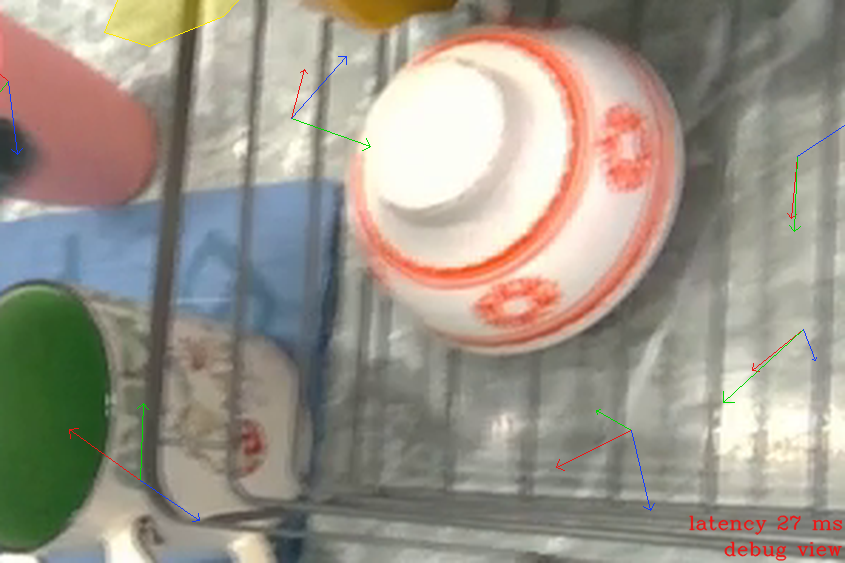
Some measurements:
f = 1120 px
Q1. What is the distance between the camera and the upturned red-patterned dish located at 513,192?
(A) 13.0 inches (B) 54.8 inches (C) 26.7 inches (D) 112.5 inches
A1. A

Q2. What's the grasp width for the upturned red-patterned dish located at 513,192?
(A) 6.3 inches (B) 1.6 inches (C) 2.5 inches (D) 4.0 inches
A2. D

